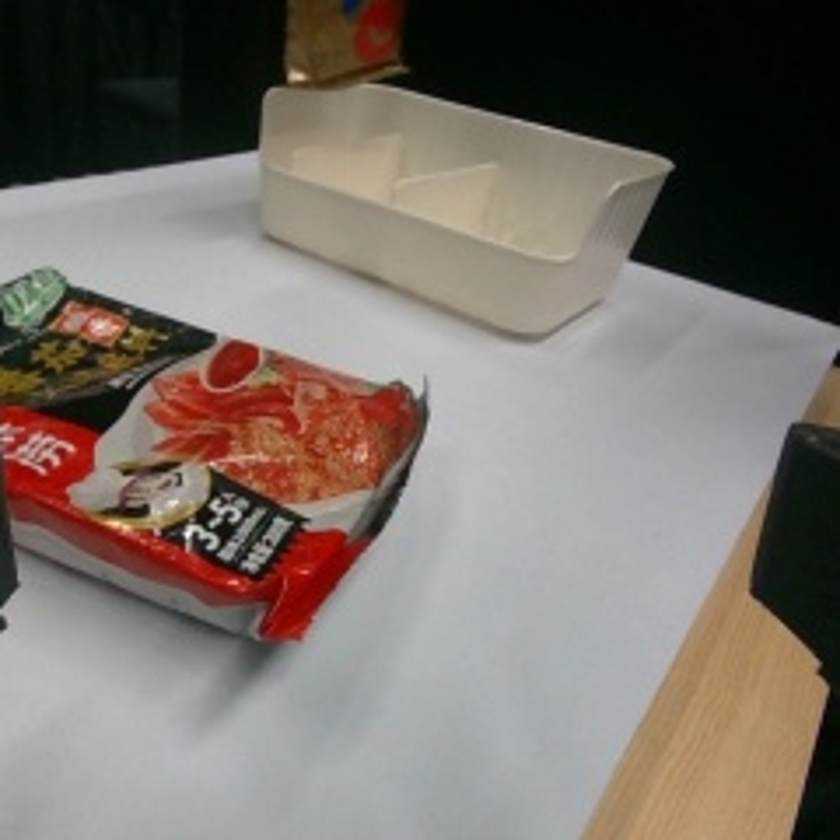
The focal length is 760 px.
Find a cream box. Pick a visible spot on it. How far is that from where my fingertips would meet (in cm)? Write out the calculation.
Where the fingertips would meet: at (376, 471), depth ~ 11.4 cm
Cream box: at (551, 281), depth ~ 40.5 cm
Ahead = object depth - fingertip depth = 40.5 - 11.4 = 29.1 cm
Right of the fingertips ~ 11.8 cm
Down from the fingertips ~ -8.2 cm
Total distance = sqrt(ahead**2 + right**2 + down**2) = sqrt(29.1**2 + 11.8**2 + (-8.2)**2) = 32.5 cm
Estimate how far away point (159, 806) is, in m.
0.18
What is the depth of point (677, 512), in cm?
31.0
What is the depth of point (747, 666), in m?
0.24
